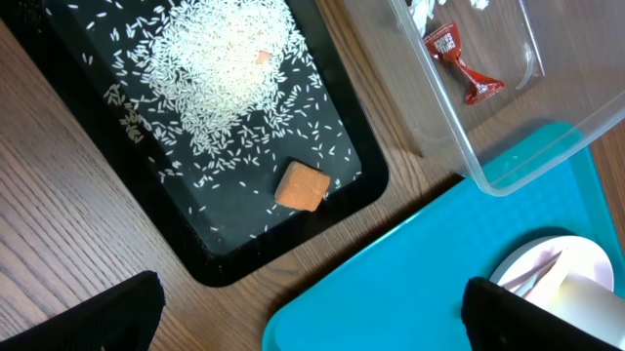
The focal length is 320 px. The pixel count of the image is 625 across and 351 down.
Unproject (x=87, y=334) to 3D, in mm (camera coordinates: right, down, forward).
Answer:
(-47, 33, 65)

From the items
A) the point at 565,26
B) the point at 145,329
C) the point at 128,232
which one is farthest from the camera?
the point at 565,26

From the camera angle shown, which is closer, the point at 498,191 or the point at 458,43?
the point at 498,191

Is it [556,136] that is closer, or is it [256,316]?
[256,316]

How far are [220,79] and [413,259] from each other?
264 millimetres

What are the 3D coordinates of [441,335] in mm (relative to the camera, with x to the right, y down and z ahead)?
(152, 189, 373)

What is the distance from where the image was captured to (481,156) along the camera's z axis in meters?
0.337

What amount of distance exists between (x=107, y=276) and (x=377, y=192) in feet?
0.822

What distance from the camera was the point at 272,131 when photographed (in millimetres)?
281

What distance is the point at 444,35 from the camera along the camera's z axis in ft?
0.909

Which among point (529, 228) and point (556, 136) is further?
point (529, 228)

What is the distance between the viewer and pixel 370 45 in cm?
27.9

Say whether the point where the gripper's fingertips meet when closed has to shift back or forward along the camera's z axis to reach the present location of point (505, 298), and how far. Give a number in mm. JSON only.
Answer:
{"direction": "back", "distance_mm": 18}

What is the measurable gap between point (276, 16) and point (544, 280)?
0.407 m

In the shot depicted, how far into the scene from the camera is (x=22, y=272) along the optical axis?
10.38 inches

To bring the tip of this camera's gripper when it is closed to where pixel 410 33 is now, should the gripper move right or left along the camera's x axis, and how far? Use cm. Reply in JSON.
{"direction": "right", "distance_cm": 6.0}

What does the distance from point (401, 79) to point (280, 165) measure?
12.6 cm

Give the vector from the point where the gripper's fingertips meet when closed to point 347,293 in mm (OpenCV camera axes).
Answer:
(36, 90, 239)

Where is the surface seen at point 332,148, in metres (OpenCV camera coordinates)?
(0.017, -0.026, 0.296)

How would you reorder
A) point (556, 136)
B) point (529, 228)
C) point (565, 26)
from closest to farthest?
point (565, 26)
point (556, 136)
point (529, 228)

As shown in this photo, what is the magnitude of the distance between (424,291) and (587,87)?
0.945ft

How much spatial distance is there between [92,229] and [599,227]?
0.548 metres

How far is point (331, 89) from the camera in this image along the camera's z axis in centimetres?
28.4

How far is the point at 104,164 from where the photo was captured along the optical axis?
26.0cm

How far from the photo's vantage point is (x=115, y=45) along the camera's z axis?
0.241 m

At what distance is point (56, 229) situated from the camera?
0.860 ft

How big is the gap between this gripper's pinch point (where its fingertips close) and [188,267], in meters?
0.191
